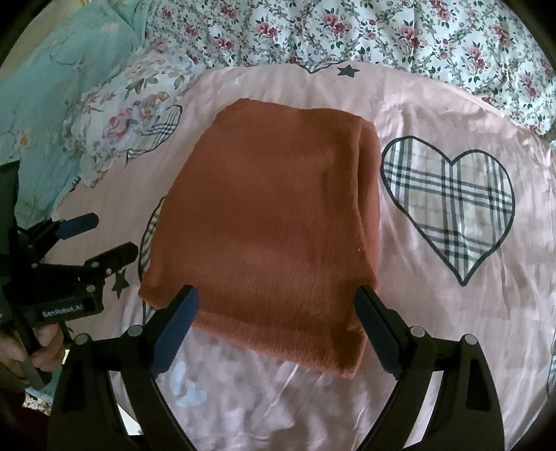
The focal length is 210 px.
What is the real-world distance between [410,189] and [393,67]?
0.274 m

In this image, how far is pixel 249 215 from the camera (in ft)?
0.646

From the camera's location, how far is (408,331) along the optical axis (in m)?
0.068

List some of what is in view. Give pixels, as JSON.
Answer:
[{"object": "floral quilt", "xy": [382, 31]}]

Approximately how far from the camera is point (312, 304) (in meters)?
0.155

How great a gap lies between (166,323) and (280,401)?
14.3 centimetres

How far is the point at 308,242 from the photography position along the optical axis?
17.4 cm

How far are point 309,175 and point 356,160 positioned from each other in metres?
0.049

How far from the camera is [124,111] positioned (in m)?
0.382

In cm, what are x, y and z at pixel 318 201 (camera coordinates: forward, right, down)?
(18.6, 3.7, -2.6)

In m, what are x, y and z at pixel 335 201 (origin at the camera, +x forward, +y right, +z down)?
(0.181, 0.051, -0.026)

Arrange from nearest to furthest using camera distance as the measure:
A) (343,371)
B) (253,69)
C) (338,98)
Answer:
1. (343,371)
2. (338,98)
3. (253,69)

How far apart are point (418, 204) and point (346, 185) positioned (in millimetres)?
102

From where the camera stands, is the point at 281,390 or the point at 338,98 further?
the point at 338,98

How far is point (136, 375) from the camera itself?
0.150 feet

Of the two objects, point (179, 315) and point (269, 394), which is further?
point (269, 394)

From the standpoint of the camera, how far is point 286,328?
152mm

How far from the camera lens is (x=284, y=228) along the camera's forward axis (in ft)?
0.604
